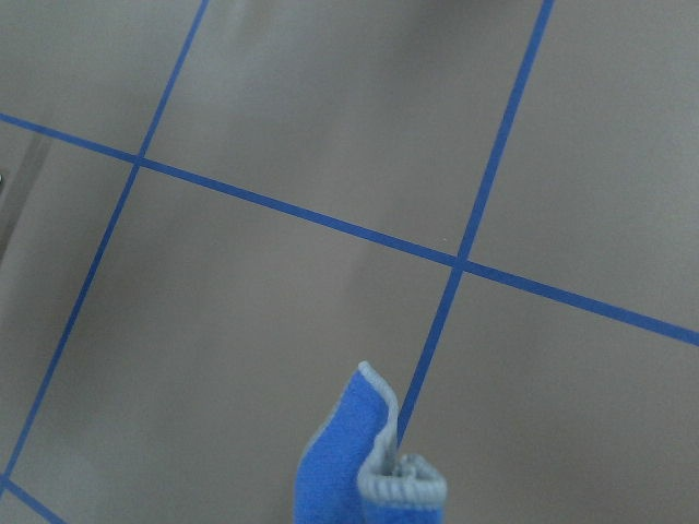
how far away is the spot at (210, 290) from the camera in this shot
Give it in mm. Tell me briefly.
Roughly 535 mm from the viewpoint.

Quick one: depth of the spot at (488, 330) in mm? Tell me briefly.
I'd estimate 434 mm.

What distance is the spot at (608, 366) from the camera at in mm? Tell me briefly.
Close to 399 mm.

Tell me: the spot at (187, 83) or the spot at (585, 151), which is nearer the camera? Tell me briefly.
Looks like the spot at (585, 151).

